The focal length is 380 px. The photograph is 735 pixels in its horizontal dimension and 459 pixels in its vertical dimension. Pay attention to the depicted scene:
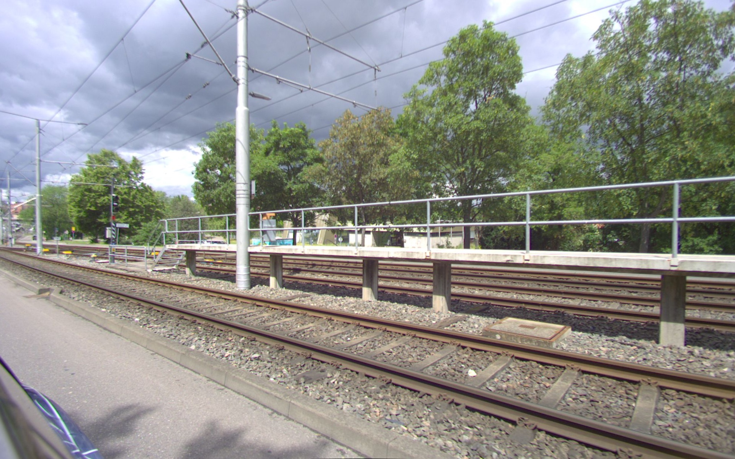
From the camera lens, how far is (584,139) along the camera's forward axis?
14745 millimetres

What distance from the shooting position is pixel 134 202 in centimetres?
6673

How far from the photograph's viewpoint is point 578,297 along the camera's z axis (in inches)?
305

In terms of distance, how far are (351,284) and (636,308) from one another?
6.04m

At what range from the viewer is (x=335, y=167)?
21.9 m

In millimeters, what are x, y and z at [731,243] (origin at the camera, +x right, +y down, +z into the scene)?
(24014, 990, 24785)

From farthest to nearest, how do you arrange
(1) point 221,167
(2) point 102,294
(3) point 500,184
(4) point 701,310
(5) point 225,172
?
(5) point 225,172 → (1) point 221,167 → (3) point 500,184 → (2) point 102,294 → (4) point 701,310

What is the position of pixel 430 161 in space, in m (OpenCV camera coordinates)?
(3.31, -3.09, 18.39)

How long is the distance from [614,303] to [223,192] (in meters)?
28.5

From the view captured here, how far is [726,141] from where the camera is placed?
1421cm

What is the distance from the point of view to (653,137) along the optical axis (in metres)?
14.2

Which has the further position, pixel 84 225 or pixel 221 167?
pixel 84 225

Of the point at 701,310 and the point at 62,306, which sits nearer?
the point at 701,310

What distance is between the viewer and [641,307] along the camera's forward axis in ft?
22.6

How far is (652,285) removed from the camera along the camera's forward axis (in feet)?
27.5

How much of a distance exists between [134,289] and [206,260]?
8.17m

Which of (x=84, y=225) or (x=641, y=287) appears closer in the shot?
(x=641, y=287)

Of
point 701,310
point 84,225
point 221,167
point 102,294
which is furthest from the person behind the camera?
point 84,225

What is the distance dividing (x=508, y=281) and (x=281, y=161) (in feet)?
60.1

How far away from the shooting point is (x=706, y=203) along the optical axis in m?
13.0

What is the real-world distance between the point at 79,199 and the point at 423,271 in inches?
2613

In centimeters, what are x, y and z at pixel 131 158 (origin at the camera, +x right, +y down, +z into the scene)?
(-3709, -1085, 6155)

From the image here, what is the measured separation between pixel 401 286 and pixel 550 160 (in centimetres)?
1827
